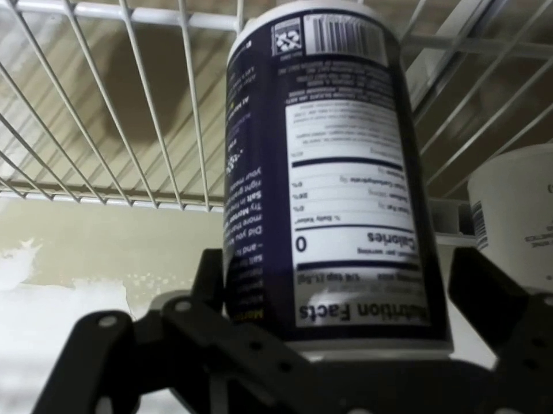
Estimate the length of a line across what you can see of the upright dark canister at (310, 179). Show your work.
True size ≈ 6.8 cm
Edge pixels: (224, 182), (422, 177)
Size in the image = sqrt((422 - 224)^2 + (182 - 177)^2) = 198 px
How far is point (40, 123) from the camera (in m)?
0.270
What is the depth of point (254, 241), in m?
0.134
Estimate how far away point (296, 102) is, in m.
0.141
